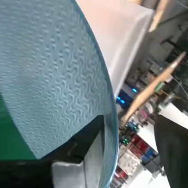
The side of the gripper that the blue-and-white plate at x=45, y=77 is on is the left.
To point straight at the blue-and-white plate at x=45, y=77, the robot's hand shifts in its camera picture up.
